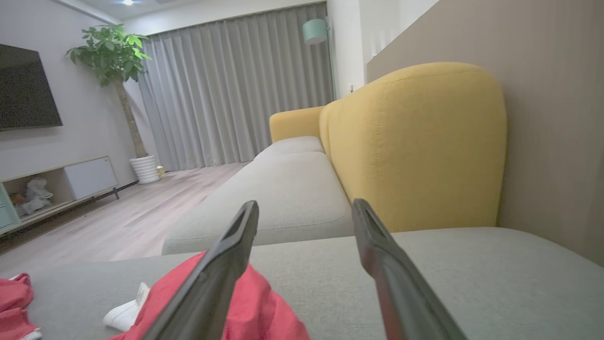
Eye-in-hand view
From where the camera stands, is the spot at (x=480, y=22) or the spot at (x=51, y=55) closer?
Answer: The spot at (x=480, y=22).
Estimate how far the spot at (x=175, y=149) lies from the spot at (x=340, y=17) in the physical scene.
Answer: 3.14 meters.
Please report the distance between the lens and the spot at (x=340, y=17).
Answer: 2.27 meters.
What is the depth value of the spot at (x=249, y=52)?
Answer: 3.42 meters.
